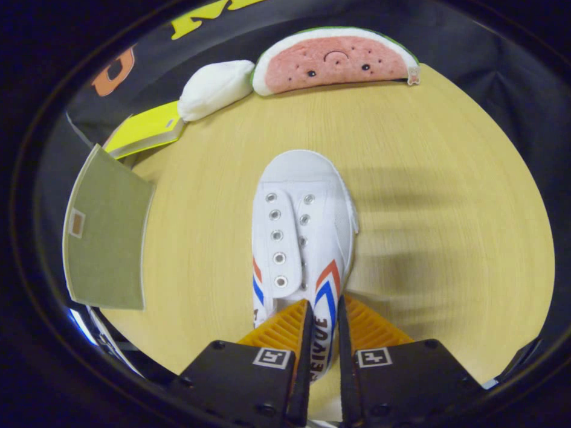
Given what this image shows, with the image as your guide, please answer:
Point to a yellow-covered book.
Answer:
(144, 133)

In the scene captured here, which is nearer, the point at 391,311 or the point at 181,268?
the point at 391,311

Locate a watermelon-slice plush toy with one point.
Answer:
(333,60)

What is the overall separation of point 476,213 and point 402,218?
0.090 meters

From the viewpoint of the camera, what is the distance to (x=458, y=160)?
157 mm

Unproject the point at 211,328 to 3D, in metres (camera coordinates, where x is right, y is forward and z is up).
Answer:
(-0.092, 0.169, -0.142)

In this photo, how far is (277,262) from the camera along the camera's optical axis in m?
0.137

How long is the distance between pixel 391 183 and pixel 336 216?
86mm

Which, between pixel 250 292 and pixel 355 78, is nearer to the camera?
pixel 250 292

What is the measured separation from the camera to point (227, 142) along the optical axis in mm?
296

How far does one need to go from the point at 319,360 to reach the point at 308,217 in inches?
4.96

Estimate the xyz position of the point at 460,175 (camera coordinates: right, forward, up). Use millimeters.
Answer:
(193, 149, 54)

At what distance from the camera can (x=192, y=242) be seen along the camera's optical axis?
0.746 feet

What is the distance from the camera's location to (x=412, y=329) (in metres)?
0.106

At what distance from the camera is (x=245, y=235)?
204 mm

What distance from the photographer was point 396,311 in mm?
120

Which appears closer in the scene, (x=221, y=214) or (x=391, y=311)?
(x=391, y=311)

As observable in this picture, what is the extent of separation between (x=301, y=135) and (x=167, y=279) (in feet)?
0.963

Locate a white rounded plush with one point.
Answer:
(216, 87)

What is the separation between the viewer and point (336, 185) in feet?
0.496
